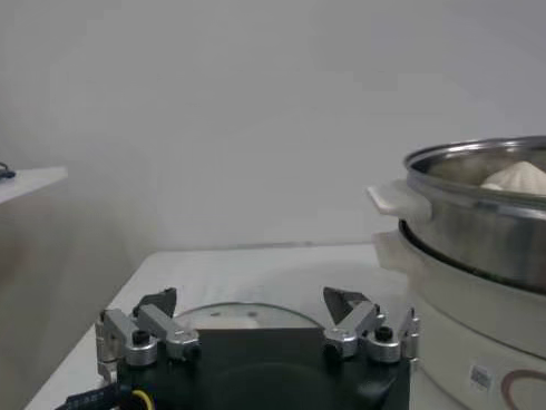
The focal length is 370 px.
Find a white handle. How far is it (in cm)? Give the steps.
Position in the image: (400, 203)
Edges: (372, 200), (428, 200)
Span in the image = 428 - 372 = 56 px
Actual span: about 5.0 cm
Depth = focal length * actual span / span in the image = 370 * 5.0 / 56 = 33.0 cm
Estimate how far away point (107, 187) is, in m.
0.774
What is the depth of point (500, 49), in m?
0.601
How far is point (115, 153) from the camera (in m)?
0.750
